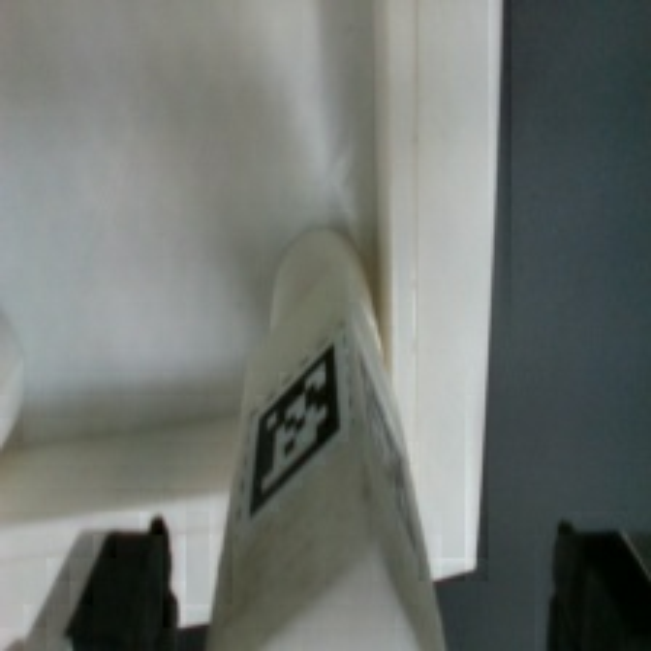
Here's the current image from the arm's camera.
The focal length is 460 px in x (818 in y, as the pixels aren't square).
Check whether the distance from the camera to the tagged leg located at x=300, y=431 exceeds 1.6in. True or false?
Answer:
true
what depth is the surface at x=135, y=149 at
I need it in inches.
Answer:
approximately 5.5in
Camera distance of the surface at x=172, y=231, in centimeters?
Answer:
approximately 14.6cm
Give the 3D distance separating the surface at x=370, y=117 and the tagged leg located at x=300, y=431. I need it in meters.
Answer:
approximately 0.070m
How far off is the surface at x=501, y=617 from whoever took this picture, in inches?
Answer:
approximately 7.6in
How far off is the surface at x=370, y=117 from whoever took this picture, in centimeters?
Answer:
approximately 14.1cm
